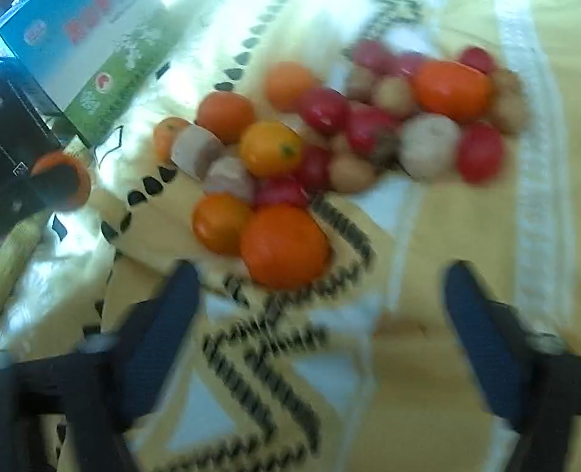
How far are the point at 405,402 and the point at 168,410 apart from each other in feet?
0.360

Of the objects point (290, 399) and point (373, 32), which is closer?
point (290, 399)

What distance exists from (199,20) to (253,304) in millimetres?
348

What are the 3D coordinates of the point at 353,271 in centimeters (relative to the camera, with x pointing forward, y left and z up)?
(17.4, -2.9, -1.7)

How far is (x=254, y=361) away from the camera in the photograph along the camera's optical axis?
16.8 cm

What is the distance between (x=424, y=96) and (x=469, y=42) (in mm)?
92

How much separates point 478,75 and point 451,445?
0.598 feet

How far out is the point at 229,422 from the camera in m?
0.155

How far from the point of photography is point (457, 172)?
0.609 feet

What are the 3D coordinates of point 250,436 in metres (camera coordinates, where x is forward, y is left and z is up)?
(0.149, 0.019, -0.089)

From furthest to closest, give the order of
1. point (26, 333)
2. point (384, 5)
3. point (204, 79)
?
point (204, 79), point (384, 5), point (26, 333)

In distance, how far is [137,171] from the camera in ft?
0.825

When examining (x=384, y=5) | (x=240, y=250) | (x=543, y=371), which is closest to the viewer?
(x=543, y=371)

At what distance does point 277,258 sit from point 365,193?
6.3cm

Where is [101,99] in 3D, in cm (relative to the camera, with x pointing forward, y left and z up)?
(31.2, 18.4, 12.3)

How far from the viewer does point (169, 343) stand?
8.8 centimetres

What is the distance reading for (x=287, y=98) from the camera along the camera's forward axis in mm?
246

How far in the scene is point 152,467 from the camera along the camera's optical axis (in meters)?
0.150

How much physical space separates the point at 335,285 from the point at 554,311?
0.100 m

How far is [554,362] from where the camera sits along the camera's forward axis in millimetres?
63

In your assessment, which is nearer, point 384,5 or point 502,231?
point 502,231

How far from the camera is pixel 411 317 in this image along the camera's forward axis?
0.156 meters
